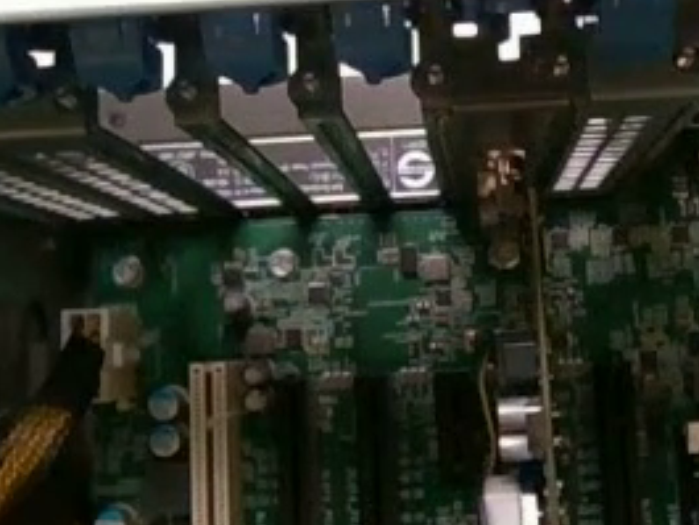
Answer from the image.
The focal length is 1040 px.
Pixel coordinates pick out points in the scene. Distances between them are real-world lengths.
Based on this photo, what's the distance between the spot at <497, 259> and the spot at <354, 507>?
0.073m
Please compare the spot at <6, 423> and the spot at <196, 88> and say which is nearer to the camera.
the spot at <196, 88>
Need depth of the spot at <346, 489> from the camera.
0.272m
